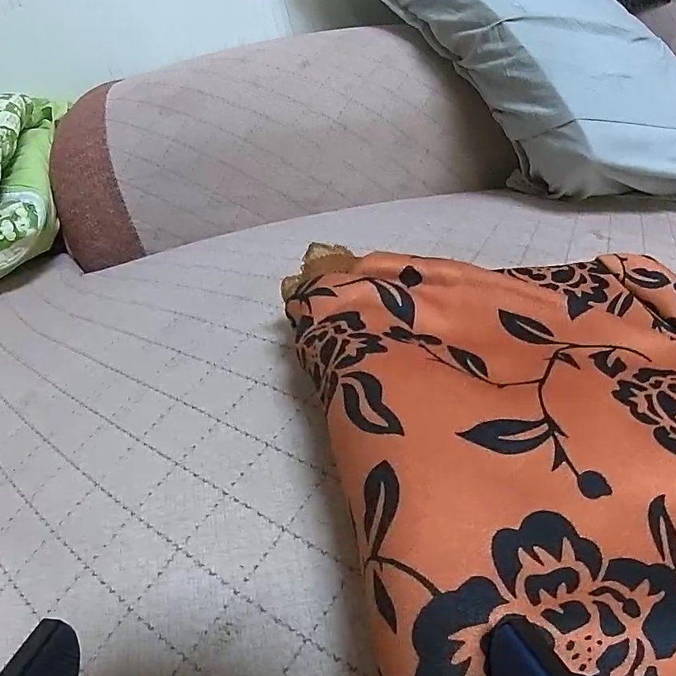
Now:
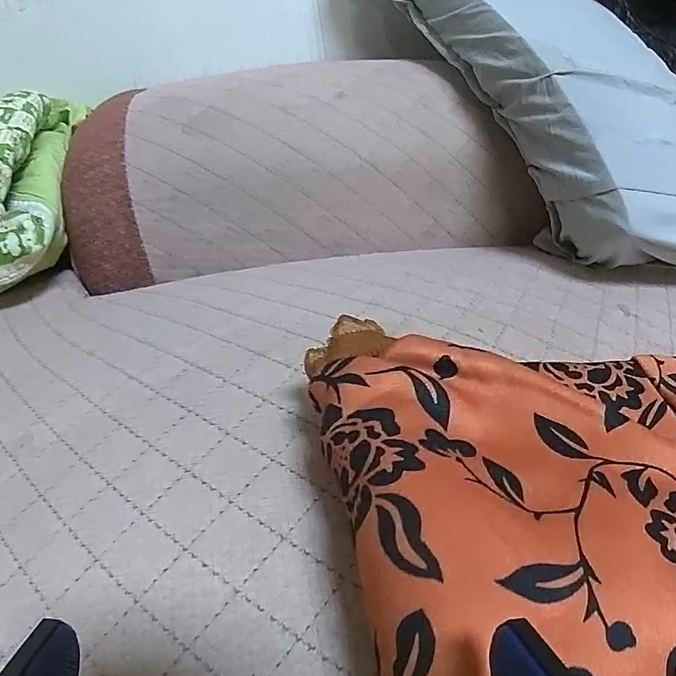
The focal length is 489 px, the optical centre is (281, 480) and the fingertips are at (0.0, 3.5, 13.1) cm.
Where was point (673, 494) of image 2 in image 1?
[643, 369]
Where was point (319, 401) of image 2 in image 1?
[294, 316]
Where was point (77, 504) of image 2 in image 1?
[78, 441]
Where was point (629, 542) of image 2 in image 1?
[596, 406]
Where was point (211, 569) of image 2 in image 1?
[201, 478]
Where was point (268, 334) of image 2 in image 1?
[250, 281]
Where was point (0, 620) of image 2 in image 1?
[8, 549]
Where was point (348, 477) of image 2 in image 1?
[319, 370]
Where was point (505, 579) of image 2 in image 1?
[466, 432]
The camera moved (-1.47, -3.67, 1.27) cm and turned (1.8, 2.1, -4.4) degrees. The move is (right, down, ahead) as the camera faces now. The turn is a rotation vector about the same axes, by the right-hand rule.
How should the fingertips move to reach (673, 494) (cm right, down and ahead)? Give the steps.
In image 1: (643, 369)
Lens distortion: too large to triangulate
Estimated depth ≈ 15.8 cm
Right of the camera ≈ 16.6 cm
Down from the camera ≈ 0.6 cm
Offset = (right, down, depth) − fingertips = (16.6, 0.6, 15.8) − (0.0, 3.5, 13.1) = (16.6, -2.9, 2.7) cm
Is that point where the fingertips would close? no
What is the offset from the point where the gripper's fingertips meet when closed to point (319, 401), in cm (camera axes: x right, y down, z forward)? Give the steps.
In image 1: (294, 316)
Lens distortion: too large to triangulate
Estimated depth ≈ 23.0 cm
Right of the camera = (x − centre x) × depth ÷ focal length = (319 − 281) × 23.0 ÷ 489 = 1.8 cm
Down from the camera = (y − centre y) × depth ÷ focal length = (401 − 480) × 23.0 ÷ 489 = -3.7 cm
Offset = (right, down, depth) − fingertips = (1.8, -3.7, 23.0) − (0.0, 3.5, 13.1) = (1.8, -7.2, 9.9) cm
Is that point where the fingertips would close? no
